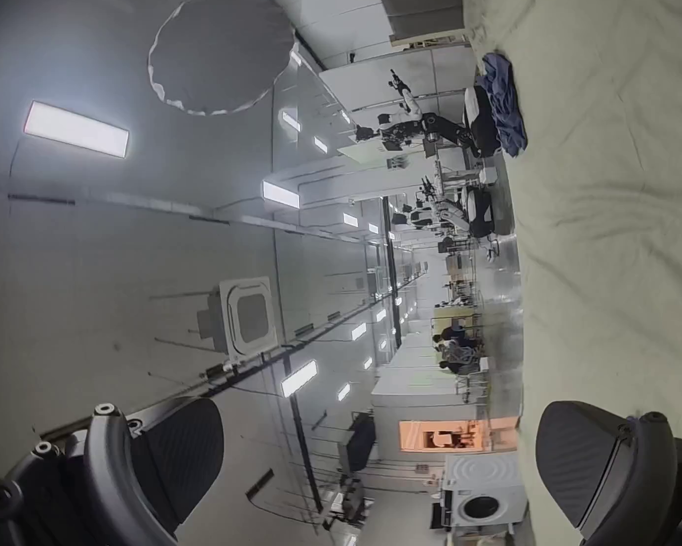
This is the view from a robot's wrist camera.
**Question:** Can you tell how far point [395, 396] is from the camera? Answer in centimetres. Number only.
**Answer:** 712

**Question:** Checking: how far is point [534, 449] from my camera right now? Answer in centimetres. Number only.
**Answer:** 65

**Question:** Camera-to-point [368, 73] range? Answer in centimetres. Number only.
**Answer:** 261

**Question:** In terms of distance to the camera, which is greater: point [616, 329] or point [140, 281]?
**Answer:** point [140, 281]

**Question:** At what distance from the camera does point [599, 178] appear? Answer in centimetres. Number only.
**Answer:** 28

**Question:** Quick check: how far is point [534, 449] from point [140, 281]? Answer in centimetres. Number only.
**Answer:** 538

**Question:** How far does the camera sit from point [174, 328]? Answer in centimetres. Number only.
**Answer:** 466

